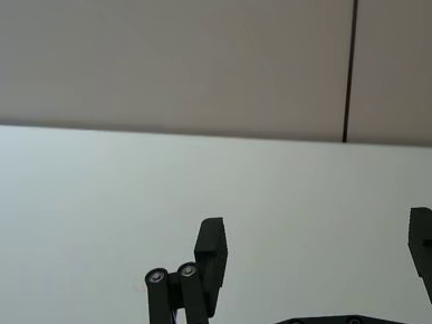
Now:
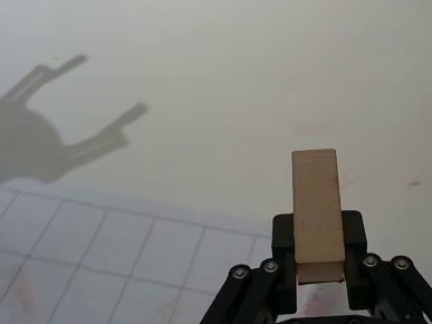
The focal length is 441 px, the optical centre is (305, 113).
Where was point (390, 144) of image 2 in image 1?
[229, 297]
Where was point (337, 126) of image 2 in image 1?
hidden
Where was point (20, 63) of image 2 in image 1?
out of view
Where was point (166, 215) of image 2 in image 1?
out of view
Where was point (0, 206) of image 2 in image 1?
out of view
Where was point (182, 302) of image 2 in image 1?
out of view
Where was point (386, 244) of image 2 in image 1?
out of view
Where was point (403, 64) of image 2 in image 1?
[248, 211]
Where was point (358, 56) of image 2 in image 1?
[206, 207]
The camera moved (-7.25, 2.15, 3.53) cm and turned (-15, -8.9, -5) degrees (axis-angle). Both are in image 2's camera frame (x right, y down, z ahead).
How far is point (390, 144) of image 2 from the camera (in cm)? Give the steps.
In image 1: (229, 297)
Lens distortion: small
With the camera's turn undone = (229, 297) rotated by (15, 8.9, 5) degrees = (292, 167)
Disparity in x = 292 - 390 = -98 px
Pixels from centre = 292 - 305 = -13 px
Depth = (focal length * move right - pixels from centre * move ahead) / disparity = (441 * (-7.25) - (-13) * 3.53) / (-98) = (-3197.25 - (-45.89)) / (-98) = -3151.36 / (-98) = 32.2 cm
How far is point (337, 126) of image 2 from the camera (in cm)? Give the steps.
In image 1: hidden, so can't triangulate
Depth by eye: about 33.0 cm
